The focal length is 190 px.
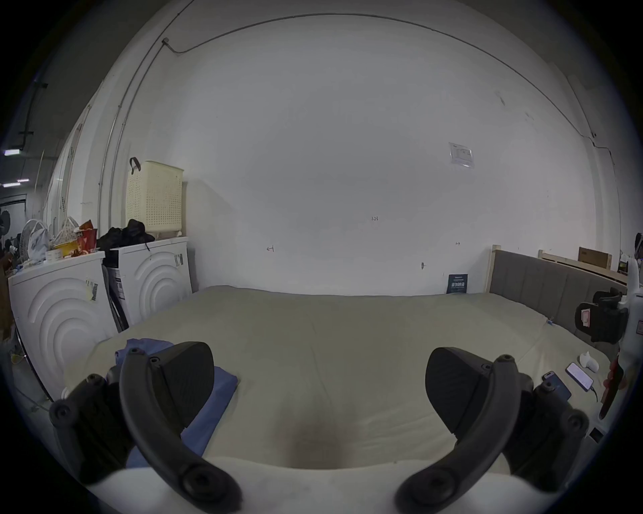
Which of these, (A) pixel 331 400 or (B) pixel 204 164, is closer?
(A) pixel 331 400

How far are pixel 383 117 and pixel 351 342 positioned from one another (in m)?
1.318

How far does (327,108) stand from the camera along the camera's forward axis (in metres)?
1.005

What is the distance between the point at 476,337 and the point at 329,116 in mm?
1437

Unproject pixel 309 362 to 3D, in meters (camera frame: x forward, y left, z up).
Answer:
(0.513, 0.036, -0.314)

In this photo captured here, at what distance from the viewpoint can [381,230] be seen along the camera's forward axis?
1109mm

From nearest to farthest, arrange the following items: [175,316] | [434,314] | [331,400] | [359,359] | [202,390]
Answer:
[202,390] < [331,400] < [359,359] < [175,316] < [434,314]

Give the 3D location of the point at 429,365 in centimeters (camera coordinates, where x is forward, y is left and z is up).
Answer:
(7.6, -5.5, -5.5)

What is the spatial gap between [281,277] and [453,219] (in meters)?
1.207

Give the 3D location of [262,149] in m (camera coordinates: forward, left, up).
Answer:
(1.079, 0.393, 0.711)

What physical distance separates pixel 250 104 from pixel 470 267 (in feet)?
6.531

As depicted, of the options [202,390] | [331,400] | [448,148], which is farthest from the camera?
[448,148]

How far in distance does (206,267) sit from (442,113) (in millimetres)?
2083

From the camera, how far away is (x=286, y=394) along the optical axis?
0.384 metres

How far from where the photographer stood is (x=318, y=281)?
1.180 m

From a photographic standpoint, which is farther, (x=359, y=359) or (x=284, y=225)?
(x=284, y=225)

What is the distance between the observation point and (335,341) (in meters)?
0.632

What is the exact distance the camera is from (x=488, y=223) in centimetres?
103.4

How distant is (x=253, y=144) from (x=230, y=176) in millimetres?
268

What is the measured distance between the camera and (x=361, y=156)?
1048 mm

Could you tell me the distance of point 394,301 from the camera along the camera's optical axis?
1004 millimetres

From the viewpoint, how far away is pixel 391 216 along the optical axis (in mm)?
1093

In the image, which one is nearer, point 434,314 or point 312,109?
point 434,314
